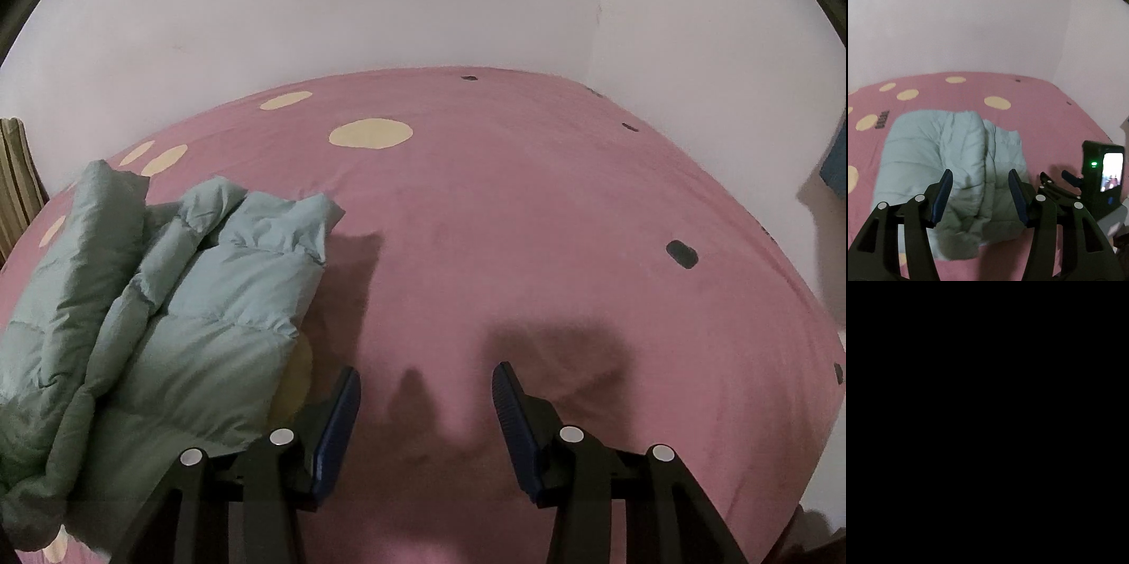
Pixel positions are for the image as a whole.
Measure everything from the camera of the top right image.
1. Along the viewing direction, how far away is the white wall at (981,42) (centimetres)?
Approximately 68.4 cm.
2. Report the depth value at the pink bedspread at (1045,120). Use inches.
20.7 in from the camera.
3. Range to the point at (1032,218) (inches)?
2.5 in, roughly.
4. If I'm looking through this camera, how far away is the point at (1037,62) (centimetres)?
Approximately 85.6 cm.
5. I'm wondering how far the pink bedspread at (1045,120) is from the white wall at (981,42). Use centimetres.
63.0 cm or so.
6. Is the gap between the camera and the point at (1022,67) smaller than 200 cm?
Yes.
